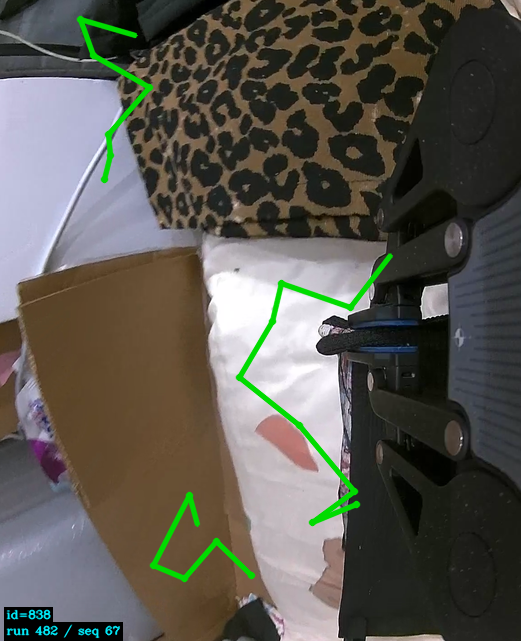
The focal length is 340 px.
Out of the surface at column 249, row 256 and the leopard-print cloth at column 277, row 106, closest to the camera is the leopard-print cloth at column 277, row 106.
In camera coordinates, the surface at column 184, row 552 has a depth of 45.7 cm.
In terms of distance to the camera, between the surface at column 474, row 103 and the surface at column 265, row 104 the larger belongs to the surface at column 265, row 104.
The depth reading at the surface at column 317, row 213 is 17.6 cm.
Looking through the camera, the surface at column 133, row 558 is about 37.6 cm away.
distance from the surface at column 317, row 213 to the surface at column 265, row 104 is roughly 7.2 cm
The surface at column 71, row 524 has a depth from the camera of 38.6 cm.
